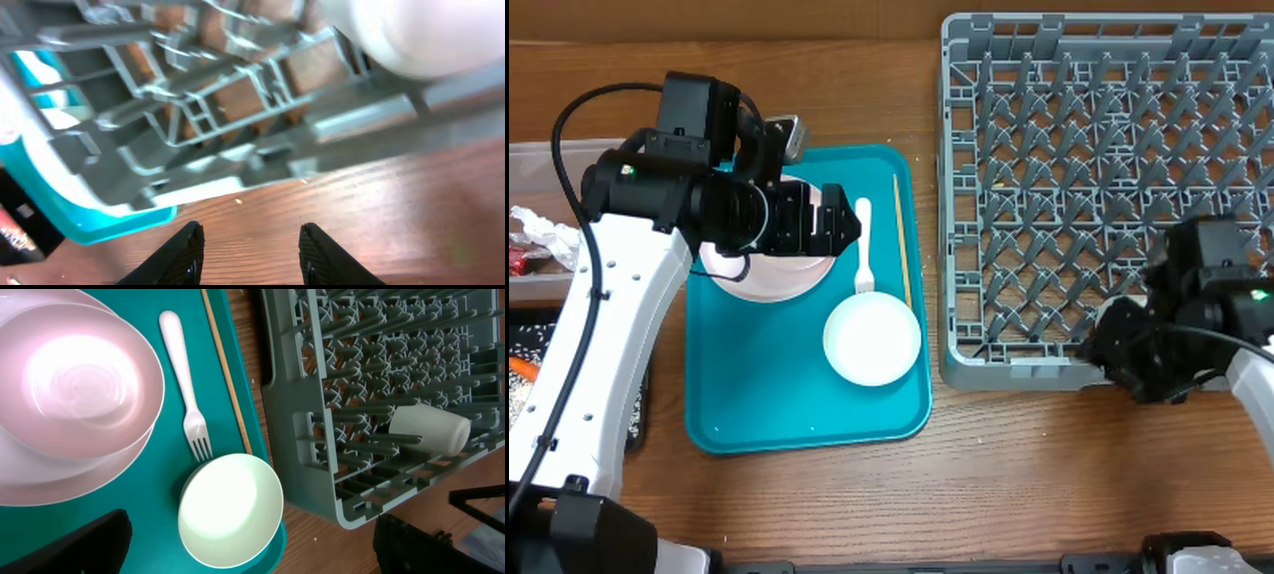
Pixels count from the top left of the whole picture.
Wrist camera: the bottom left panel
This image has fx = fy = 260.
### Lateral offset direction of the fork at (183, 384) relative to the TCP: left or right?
left

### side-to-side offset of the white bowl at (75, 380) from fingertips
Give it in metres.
left: 0.164 m

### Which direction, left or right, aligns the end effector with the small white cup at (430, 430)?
right

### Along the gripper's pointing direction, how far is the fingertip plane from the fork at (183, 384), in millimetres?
197 mm

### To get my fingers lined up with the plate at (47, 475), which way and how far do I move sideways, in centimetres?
left: 18.5 cm

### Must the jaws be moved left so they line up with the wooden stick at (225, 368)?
yes

